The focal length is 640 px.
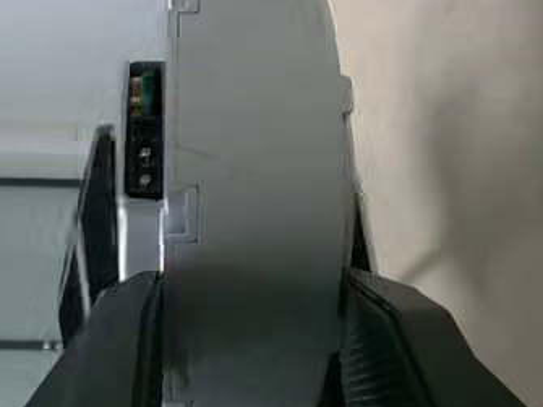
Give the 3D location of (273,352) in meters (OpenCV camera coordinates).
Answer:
(0.000, 0.022, 0.095)

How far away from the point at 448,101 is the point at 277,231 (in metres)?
0.164

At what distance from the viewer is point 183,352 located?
9.2 centimetres

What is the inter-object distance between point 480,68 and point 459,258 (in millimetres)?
64

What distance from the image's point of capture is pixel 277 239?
0.092 meters

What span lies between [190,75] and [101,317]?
0.129 feet

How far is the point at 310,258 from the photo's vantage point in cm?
9.2

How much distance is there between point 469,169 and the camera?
225 mm

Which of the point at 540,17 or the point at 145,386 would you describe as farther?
the point at 540,17

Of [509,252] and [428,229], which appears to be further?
[428,229]

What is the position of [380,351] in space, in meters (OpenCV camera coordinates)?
(0.013, 0.018, 0.081)

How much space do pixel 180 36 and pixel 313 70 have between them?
0.021 meters

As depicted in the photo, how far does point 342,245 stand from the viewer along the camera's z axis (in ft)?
0.305

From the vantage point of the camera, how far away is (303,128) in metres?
0.096

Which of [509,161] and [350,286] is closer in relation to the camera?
[350,286]

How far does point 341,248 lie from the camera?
93 millimetres

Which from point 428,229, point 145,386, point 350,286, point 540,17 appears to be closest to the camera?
point 145,386

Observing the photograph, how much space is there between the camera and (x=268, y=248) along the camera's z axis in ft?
0.299

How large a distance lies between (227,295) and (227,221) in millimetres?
11

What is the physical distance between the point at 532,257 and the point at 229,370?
0.405 ft

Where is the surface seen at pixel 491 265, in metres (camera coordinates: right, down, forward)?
(0.068, 0.019, 0.212)

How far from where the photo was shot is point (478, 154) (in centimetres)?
21.7

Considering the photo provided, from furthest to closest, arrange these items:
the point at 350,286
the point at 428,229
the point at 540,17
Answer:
the point at 428,229
the point at 540,17
the point at 350,286
